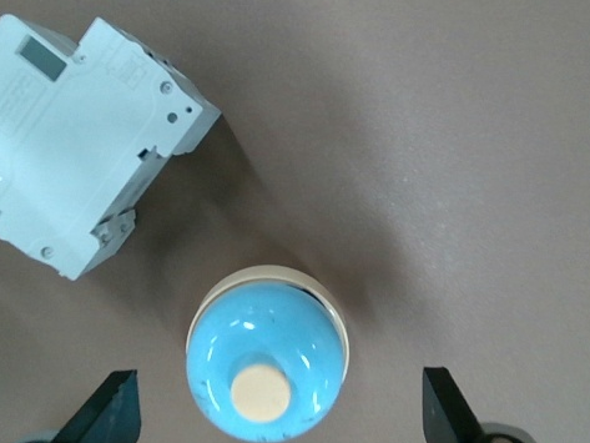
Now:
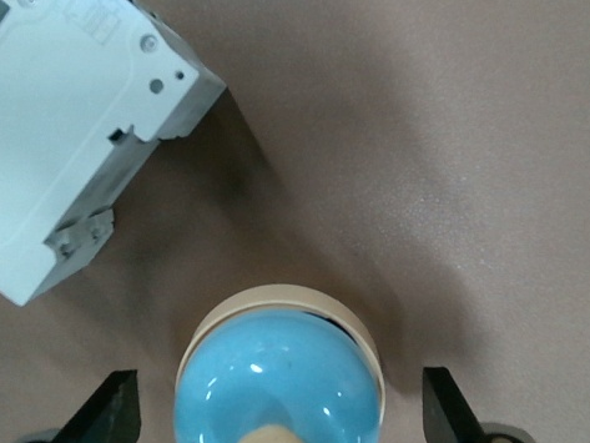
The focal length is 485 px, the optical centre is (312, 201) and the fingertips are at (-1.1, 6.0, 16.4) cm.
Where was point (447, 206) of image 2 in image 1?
[393, 201]
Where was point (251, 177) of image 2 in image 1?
[241, 182]
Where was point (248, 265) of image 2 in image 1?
[241, 249]
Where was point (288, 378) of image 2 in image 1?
[273, 332]
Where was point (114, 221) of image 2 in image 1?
[135, 219]
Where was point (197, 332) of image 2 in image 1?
[203, 302]
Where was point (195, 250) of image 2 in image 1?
[199, 239]
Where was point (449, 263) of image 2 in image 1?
[398, 245]
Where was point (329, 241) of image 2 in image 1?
[303, 230]
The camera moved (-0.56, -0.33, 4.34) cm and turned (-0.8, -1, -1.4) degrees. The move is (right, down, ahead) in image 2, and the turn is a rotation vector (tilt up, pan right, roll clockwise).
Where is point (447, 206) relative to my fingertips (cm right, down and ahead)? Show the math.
In image 1: (393, 201)
Lens distortion: small
With the camera's turn undone = (393, 201) rotated by (0.8, 1, 1.4) degrees = (402, 196)
Disparity in x = 402 - 447 = -45 px
Pixels from centre = 402 - 312 = 90 px
Depth = (focal length * move right - pixels from centre * move ahead) / disparity = (485 * (-0.56) - 90 * 4.34) / (-45) = (-271.6 - 390.6) / (-45) = -662.2 / (-45) = 14.7 cm
Right of the camera = (x - centre x) * depth / focal length = (447 - 312) * 14.7 / 485 = 4.1 cm
Down from the camera = (y - centre y) * depth / focal length = (206 - 201) * 14.7 / 485 = 0.2 cm
Offset = (right, down, depth) - fingertips = (4.1, 0.2, 14.7) - (-1.1, 6.0, 16.4) = (5.2, -5.8, -1.7) cm
If I closed now, would that point be between the fingertips? no
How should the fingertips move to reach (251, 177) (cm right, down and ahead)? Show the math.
In image 1: (241, 182)
Lens distortion: small
With the camera's turn undone = (241, 182) rotated by (0.8, 1, 1.4) degrees = (250, 174)
Disparity in y = 174 - 177 = -3 px, too small to triangulate
Depth: about 14.6 cm
Right of the camera = (x - centre x) * depth / focal length = (251 - 312) * 14.6 / 485 = -1.8 cm
Down from the camera = (y - centre y) * depth / focal length = (177 - 201) * 14.6 / 485 = -0.7 cm
Offset = (right, down, depth) - fingertips = (-1.8, -0.7, 14.6) - (-1.1, 6.0, 16.4) = (-0.7, -6.7, -1.8) cm
If I closed now, would that point be between the fingertips? no
